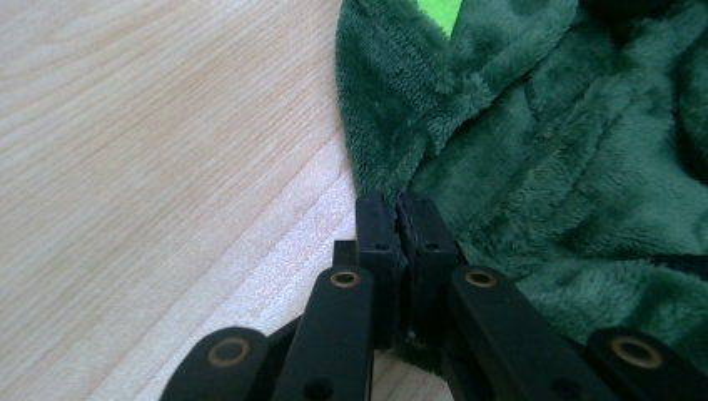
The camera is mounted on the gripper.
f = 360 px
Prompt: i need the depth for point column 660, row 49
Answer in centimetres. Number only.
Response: 10.1

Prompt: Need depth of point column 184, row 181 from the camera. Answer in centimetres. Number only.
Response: 11.8

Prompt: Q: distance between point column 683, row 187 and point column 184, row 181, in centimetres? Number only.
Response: 14.0

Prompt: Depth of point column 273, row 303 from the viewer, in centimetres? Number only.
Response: 11.0

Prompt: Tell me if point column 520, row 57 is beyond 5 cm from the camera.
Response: yes

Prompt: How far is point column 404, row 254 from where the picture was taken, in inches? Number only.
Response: 3.4

